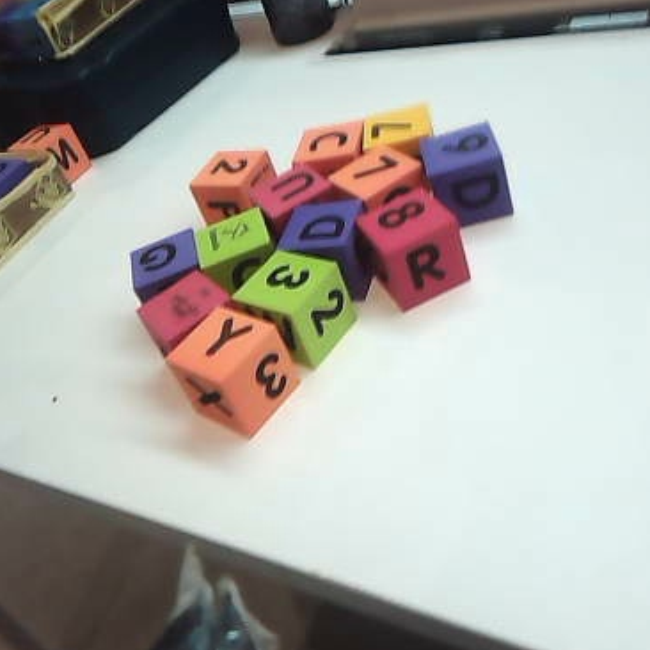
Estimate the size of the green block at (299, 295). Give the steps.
True span: about 6.7 cm
Edges: (265, 263), (341, 335)
Span in the image = sqrt((341 - 265)^2 + (335 - 263)^2) = 105 px
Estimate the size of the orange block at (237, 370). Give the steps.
True span: about 7.0 cm
Edges: (195, 328), (276, 410)
Span in the image = sqrt((276 - 195)^2 + (410 - 328)^2) = 115 px
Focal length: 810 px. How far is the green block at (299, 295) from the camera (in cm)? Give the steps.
Distance from the camera = focal length * true span / span in the image = 810 * 6.7 / 105 = 51.7 cm
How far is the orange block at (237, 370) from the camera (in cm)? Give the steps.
Distance from the camera = focal length * true span / span in the image = 810 * 7.0 / 115 = 49.3 cm
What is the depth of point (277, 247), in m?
0.537
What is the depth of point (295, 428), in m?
0.474
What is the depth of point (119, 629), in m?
1.269
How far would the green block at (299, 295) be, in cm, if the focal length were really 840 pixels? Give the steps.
Distance from the camera = focal length * true span / span in the image = 840 * 6.7 / 105 = 53.6 cm
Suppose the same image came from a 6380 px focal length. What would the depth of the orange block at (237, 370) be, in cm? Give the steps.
Distance from the camera = focal length * true span / span in the image = 6380 * 7.0 / 115 = 388.3 cm
